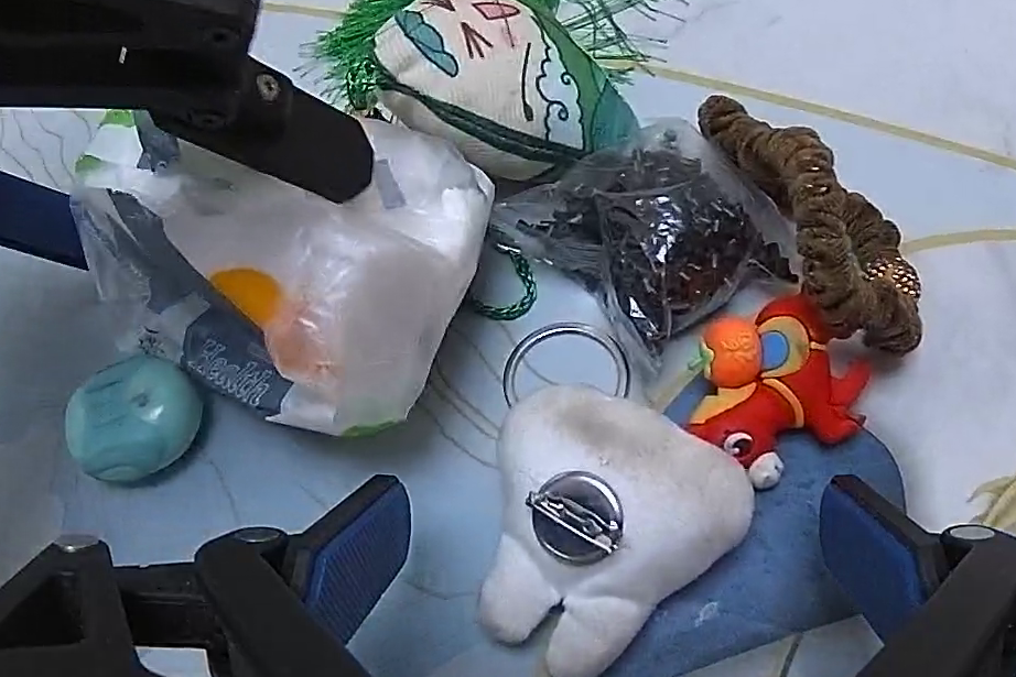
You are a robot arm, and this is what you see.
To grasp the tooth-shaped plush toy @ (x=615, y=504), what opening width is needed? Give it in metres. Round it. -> It's about 0.04 metres across.
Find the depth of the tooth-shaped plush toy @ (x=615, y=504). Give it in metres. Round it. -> The tooth-shaped plush toy @ (x=615, y=504) sits about 0.15 metres away.
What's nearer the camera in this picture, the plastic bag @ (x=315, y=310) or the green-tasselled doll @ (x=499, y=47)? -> The plastic bag.
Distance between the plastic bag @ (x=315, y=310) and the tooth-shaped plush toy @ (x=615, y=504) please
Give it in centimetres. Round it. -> They're about 7 centimetres apart.
